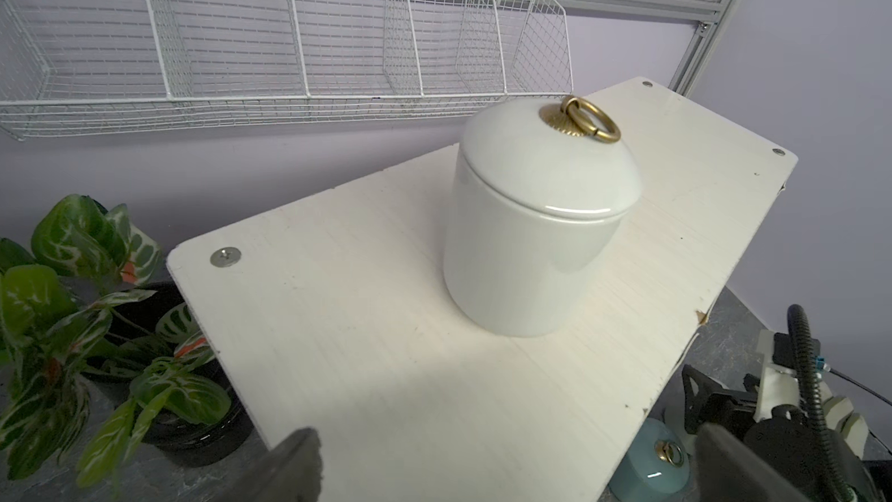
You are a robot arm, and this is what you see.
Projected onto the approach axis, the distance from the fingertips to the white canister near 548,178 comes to 6.2 cm.
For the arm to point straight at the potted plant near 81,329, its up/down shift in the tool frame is 6.8 cm down.
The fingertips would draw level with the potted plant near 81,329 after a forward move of 12.3 cm.
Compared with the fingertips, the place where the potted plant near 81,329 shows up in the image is higher.
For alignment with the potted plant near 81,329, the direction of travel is left.
